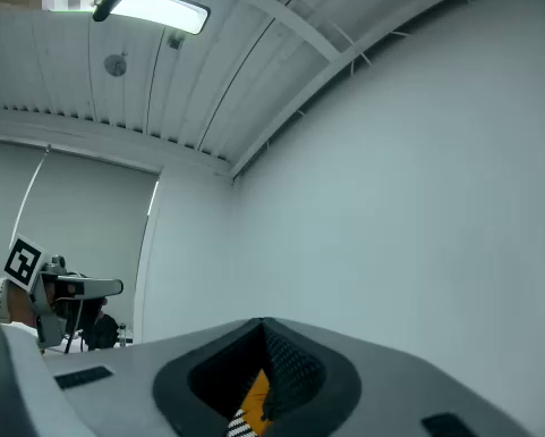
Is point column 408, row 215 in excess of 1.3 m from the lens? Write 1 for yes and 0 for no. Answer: 0
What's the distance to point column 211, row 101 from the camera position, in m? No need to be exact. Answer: 1.5 m
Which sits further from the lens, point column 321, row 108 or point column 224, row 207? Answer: Point column 224, row 207
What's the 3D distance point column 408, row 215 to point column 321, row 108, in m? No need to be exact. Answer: 1.2 m
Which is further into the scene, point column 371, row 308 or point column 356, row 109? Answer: Point column 356, row 109
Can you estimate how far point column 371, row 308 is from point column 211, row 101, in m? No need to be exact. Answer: 2.1 m
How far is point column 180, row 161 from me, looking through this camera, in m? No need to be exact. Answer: 2.0 m
